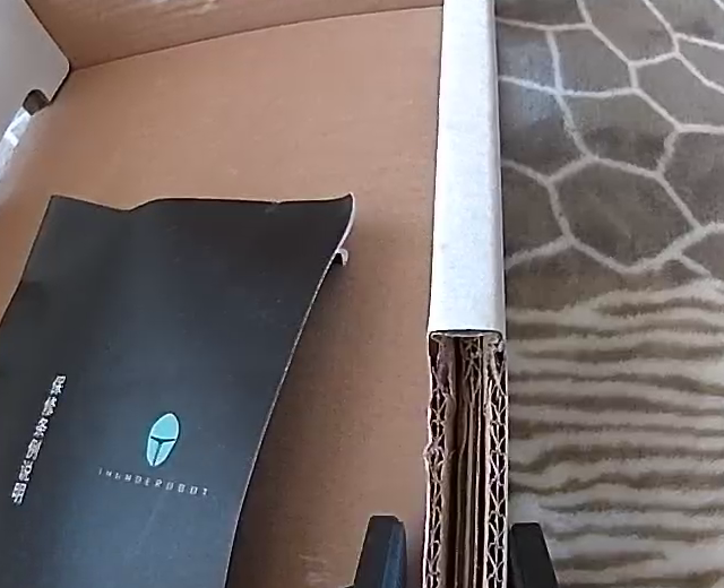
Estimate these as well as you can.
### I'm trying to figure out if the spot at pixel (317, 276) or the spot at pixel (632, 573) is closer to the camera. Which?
spot at pixel (632, 573)

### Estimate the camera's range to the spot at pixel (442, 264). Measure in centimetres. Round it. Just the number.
9

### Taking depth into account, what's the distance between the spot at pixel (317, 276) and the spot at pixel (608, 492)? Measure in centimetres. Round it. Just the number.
8

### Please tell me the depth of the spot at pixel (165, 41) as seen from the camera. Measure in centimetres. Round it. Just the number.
25

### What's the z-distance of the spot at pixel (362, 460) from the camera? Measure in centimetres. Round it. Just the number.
14

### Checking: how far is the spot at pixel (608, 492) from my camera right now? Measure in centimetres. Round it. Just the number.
13

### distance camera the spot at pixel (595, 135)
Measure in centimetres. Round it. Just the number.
18

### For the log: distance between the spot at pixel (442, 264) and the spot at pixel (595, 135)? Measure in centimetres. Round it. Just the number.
11

